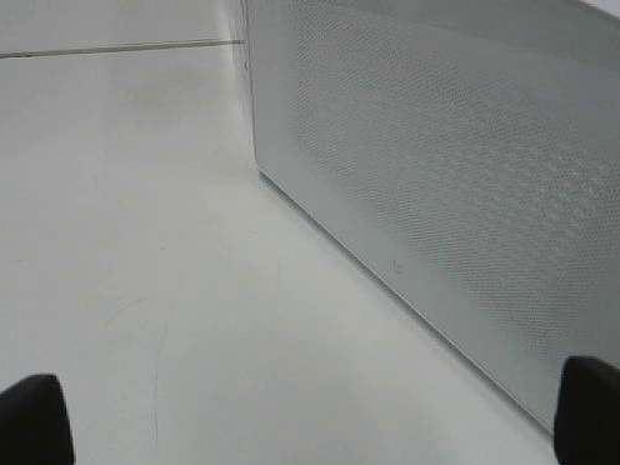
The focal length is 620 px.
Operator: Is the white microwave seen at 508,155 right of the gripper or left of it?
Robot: right
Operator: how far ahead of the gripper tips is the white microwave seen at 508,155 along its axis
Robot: 18.5 cm
